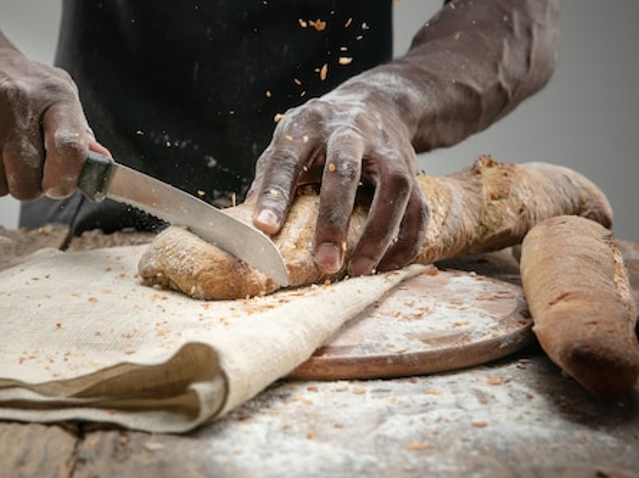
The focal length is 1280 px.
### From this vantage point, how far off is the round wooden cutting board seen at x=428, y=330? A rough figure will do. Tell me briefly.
Roughly 0.78 m from the viewpoint.

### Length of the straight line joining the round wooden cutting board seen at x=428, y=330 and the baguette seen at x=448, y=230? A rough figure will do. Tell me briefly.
Straight line: 0.20 m.

